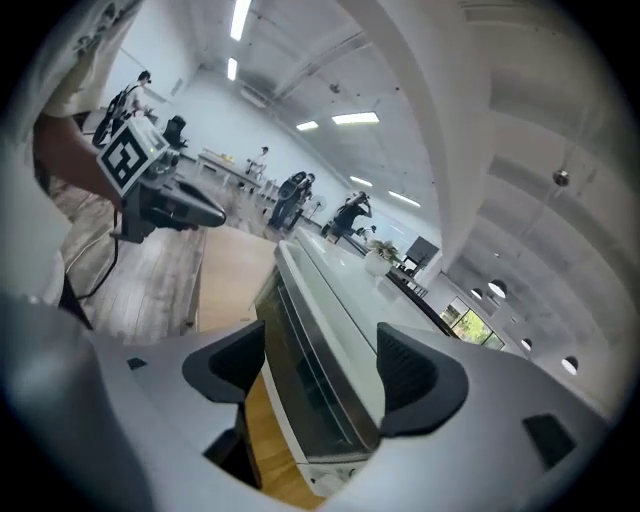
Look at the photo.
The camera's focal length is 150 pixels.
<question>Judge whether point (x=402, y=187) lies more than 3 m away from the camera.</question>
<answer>yes</answer>
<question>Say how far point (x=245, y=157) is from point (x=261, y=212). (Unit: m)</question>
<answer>My estimate is 2.36 m.</answer>
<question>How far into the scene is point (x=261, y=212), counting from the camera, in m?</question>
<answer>Approximately 3.85 m.</answer>
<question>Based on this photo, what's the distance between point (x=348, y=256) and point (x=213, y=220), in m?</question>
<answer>roughly 0.28 m</answer>
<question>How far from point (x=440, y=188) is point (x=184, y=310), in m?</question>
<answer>About 2.76 m, straight-line.</answer>
